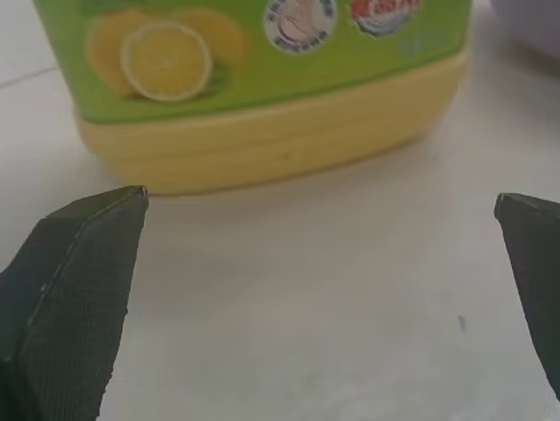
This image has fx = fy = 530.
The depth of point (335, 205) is 0.199 meters.
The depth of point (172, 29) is 0.153 meters.
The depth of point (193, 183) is 0.199 meters.
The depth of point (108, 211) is 0.084 meters.
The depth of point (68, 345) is 0.068 meters.
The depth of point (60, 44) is 0.158 meters.
